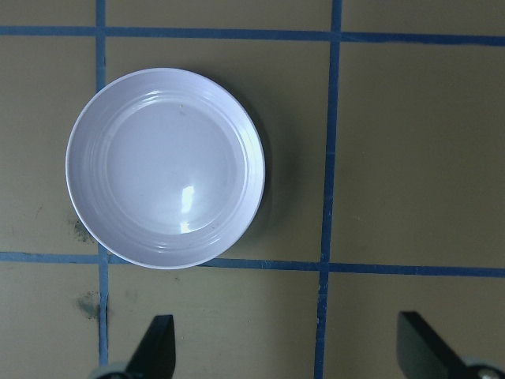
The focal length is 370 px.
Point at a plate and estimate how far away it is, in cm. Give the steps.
Position in the image: (166, 165)
Edges: (165, 68), (165, 268)
Apparent span = 268 - 68 = 200 px
Physical span ~ 20.0 cm
Depth = focal length * physical span / apparent span = 370 * 20.0 / 200 = 37.0 cm
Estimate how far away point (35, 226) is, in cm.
39.9
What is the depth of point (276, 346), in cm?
40.4
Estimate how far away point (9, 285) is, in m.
0.406
